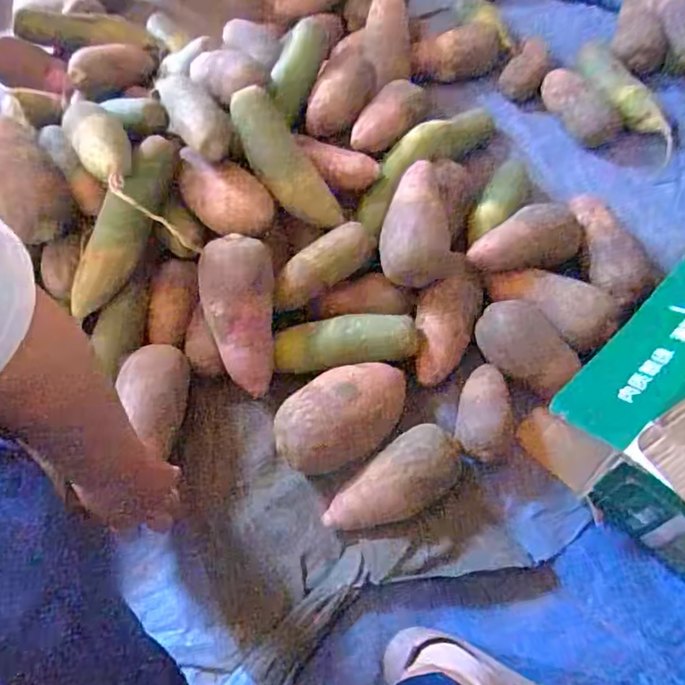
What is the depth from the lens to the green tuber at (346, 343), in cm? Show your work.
Edge pixels: (274, 352), (417, 333)
Physical size across the view ~ 16.7 cm
Size in pixels = sqrt((417 - 274)**2 + (352 - 333)**2) = 144 px
Focal length ~ 580 px
Depth = focal length * physical size / size in pixels = 580 * 16.7 / 144 = 67.3 cm
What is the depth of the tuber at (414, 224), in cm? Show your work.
Edge pixels: (418, 161), (417, 288)
Physical size across the view ~ 15.1 cm
Size in pixels = sqrt((418 - 417)**2 + (288 - 161)**2) = 127 px
Depth = focal length * physical size / size in pixels = 580 * 15.1 / 127 = 69.0 cm
